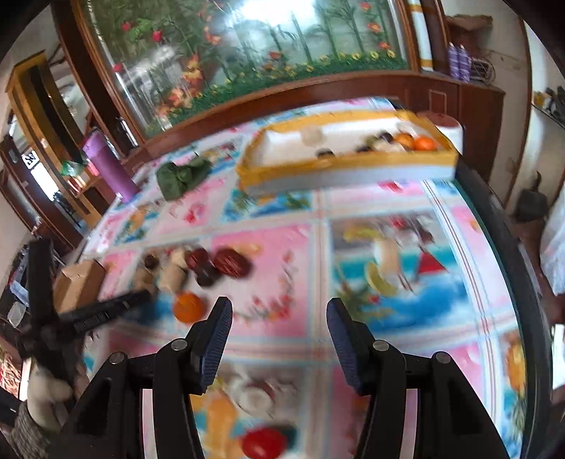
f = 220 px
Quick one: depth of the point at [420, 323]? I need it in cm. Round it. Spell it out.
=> fourteen centimetres
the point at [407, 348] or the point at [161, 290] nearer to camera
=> the point at [407, 348]
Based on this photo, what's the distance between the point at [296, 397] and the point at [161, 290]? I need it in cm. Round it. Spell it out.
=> nineteen centimetres
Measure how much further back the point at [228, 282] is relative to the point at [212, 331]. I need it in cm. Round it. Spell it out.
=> fourteen centimetres
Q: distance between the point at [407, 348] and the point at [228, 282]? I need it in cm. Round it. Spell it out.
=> eighteen centimetres
